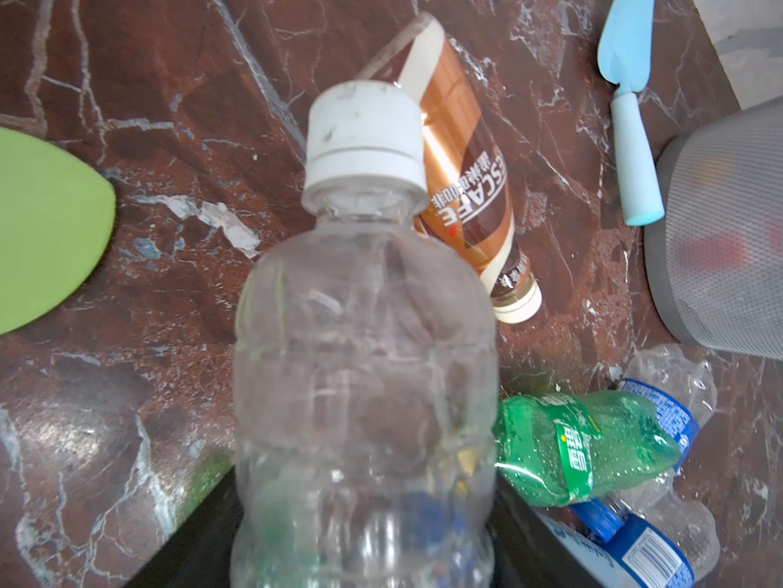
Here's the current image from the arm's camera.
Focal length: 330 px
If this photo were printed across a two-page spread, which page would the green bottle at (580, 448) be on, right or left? right
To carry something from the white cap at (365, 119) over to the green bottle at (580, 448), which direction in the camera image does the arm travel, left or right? right
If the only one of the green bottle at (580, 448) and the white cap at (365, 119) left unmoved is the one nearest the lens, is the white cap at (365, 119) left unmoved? yes
